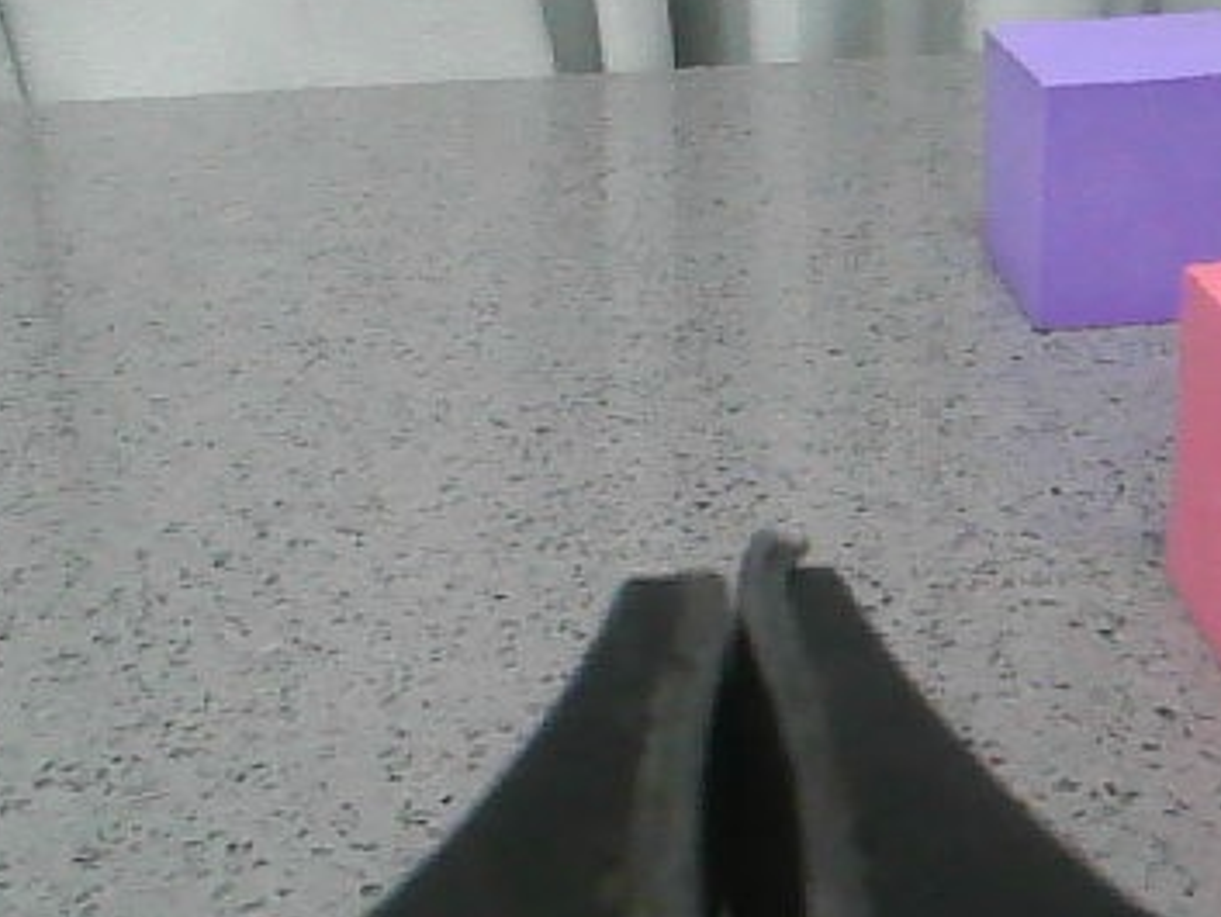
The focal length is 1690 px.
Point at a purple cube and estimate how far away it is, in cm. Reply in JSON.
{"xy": [1143, 133], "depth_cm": 38.0}
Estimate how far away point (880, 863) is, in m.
0.078
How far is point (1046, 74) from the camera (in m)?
0.382
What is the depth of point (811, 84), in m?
0.614
